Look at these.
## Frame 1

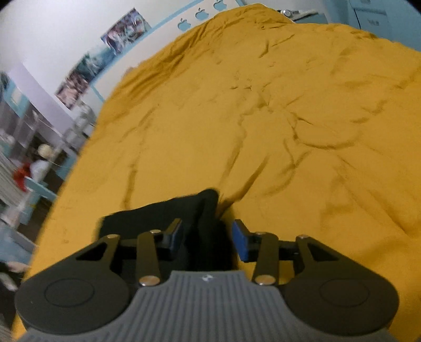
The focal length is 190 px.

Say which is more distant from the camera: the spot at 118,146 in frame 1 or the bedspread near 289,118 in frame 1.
the spot at 118,146 in frame 1

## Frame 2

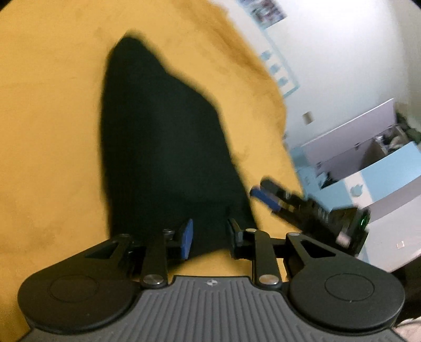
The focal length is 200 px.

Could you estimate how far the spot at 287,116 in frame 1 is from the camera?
11.7 inches

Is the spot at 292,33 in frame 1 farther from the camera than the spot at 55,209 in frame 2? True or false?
true

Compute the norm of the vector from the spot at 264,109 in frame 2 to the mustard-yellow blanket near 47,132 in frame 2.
60.6 inches

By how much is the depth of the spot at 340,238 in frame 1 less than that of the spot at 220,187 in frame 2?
6.2 inches

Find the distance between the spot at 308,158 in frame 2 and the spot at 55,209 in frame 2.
93.2 inches

